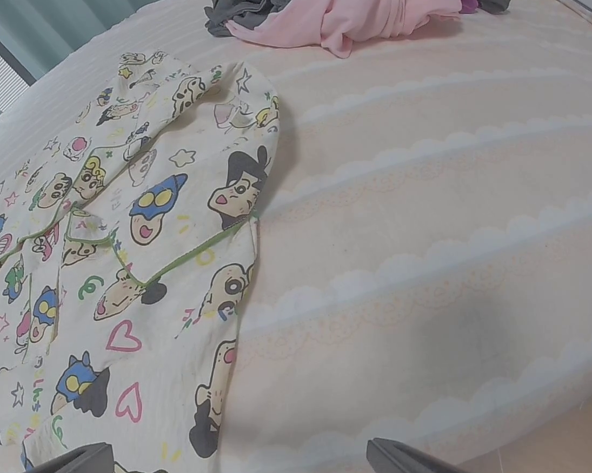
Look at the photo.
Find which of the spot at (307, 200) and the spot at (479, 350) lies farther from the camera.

The spot at (307, 200)

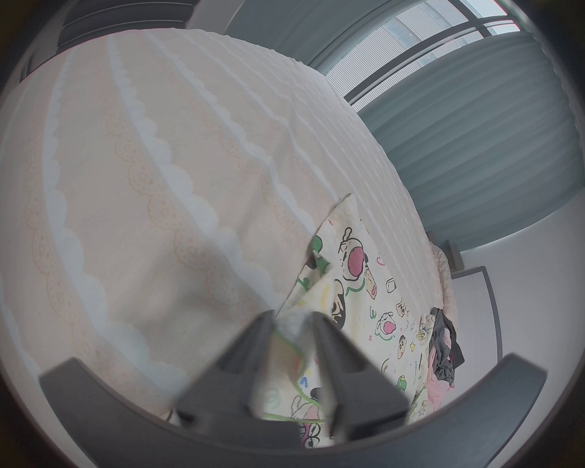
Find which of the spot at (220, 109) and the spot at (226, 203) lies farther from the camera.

The spot at (220, 109)

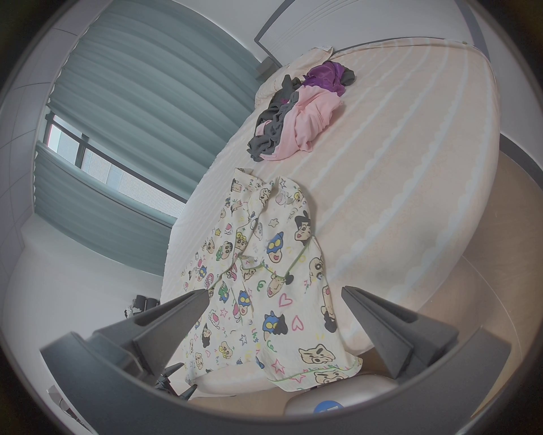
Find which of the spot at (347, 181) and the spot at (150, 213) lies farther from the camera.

The spot at (150, 213)

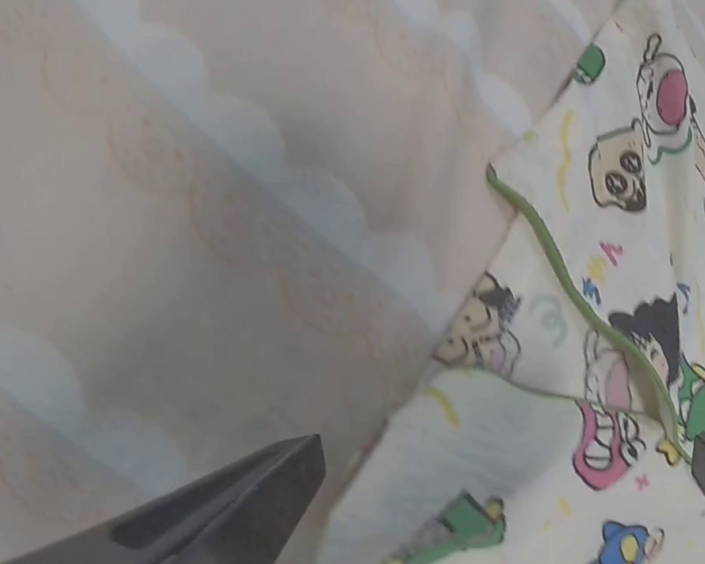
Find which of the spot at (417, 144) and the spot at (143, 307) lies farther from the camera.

The spot at (417, 144)

